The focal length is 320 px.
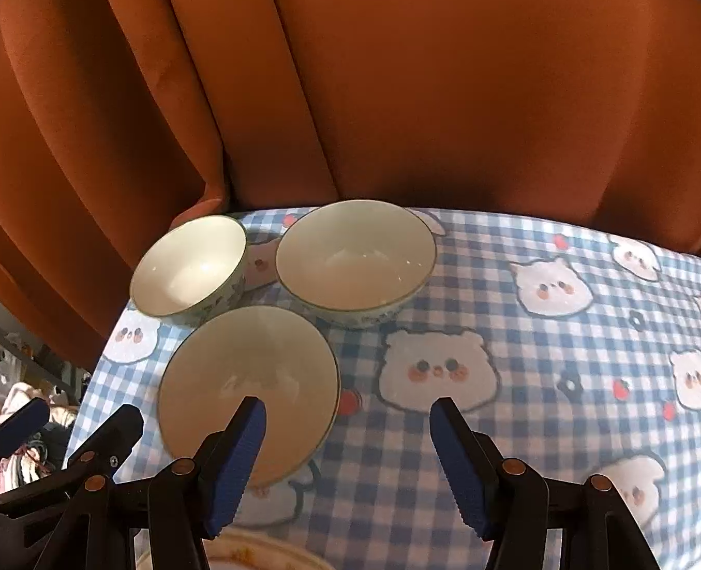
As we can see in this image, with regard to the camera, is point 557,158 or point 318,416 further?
point 557,158

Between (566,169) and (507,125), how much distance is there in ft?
0.31

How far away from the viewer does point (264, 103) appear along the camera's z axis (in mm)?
268

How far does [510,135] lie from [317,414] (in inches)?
12.58

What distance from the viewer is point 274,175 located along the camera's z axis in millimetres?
353

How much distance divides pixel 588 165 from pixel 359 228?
28.6 cm

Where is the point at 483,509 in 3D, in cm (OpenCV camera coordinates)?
(3.3, 5.3, 5.8)

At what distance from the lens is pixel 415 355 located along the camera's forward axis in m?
0.26

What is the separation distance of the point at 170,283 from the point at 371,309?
222 millimetres

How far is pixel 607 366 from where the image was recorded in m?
0.22

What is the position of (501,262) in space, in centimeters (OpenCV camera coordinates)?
(16.1, -2.8, 31.5)

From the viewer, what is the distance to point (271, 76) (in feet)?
0.80

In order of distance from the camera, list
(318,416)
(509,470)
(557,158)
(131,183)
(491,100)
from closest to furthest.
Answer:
(509,470), (318,416), (491,100), (557,158), (131,183)

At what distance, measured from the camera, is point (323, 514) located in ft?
0.60

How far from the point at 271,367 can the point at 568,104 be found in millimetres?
372

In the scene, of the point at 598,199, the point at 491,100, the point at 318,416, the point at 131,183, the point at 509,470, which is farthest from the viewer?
the point at 131,183

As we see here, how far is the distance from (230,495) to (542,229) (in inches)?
15.85

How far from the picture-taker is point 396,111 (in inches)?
11.12

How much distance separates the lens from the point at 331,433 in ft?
0.73

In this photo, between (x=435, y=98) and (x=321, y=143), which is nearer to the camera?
(x=435, y=98)

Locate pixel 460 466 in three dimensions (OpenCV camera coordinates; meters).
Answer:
(0.032, 0.051, 0.076)

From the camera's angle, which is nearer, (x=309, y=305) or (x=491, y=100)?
(x=309, y=305)

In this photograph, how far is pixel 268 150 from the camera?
31.9cm
